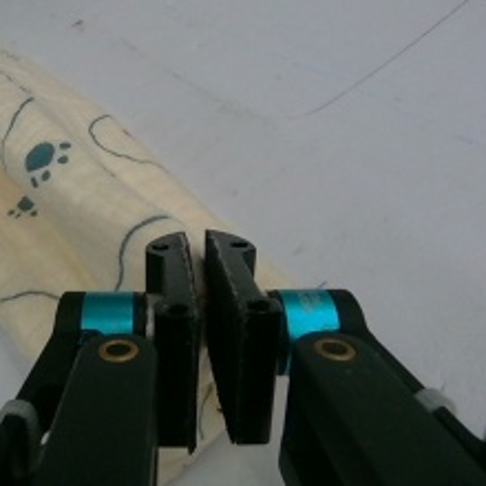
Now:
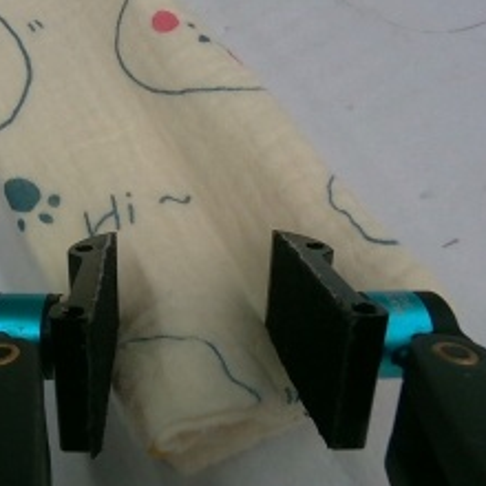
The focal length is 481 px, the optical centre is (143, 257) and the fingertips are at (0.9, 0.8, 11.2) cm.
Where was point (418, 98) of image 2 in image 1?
[287, 173]
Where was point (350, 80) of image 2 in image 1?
[233, 171]
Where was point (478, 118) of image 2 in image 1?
[334, 178]
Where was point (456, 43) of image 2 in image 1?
[312, 121]
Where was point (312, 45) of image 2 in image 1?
[203, 149]
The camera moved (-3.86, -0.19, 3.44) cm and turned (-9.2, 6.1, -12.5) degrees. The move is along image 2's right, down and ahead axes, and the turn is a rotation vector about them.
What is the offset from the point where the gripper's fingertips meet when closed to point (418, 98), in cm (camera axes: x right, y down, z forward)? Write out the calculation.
In image 1: (287, 173)
Lens distortion: small
With the camera's turn undone = (287, 173) rotated by (9.2, -6.1, 12.5) degrees = (260, 123)
Disparity in x = 260 − 418 = -158 px
Pixels from centre = 260 − 143 = 117 px
Depth = (focal length × move right − pixels from centre × move ahead) ÷ disparity = (481 × (-3.86) − 117 × 3.44) ÷ (-158) = (-1856.66 − 402.48) ÷ (-158) = -2259.14 ÷ (-158) = 14.3 cm
Right of the camera = (x − centre x) × depth ÷ focal length = (418 − 143) × 14.3 ÷ 481 = 8.2 cm
Down from the camera = (y − centre y) × depth ÷ focal length = (98 − 257) × 14.3 ÷ 481 = -4.7 cm
Offset = (right, down, depth) − fingertips = (8.2, -4.7, 14.3) − (0.9, 0.8, 11.2) = (7.3, -5.5, 3.1) cm
Is that point where the fingertips would close? no
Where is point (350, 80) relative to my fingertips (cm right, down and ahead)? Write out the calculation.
In image 1: (233, 171)
Lens distortion: small
With the camera's turn undone = (233, 171) rotated by (9.2, -6.1, 12.5) degrees = (209, 108)
Disparity in x = 209 − 350 = -141 px
Pixels from centre = 209 − 143 = 66 px
Depth = (focal length × move right − pixels from centre × move ahead) ÷ disparity = (481 × (-3.86) − 66 × 3.44) ÷ (-141) = (-1856.66 − 227.04) ÷ (-141) = -2083.7 ÷ (-141) = 14.8 cm
Right of the camera = (x − centre x) × depth ÷ focal length = (350 − 143) × 14.8 ÷ 481 = 6.4 cm
Down from the camera = (y − centre y) × depth ÷ focal length = (80 − 257) × 14.8 ÷ 481 = -5.4 cm
Offset = (right, down, depth) − fingertips = (6.4, -5.4, 14.8) − (0.9, 0.8, 11.2) = (5.5, -6.2, 3.6) cm
Is that point where the fingertips would close? no
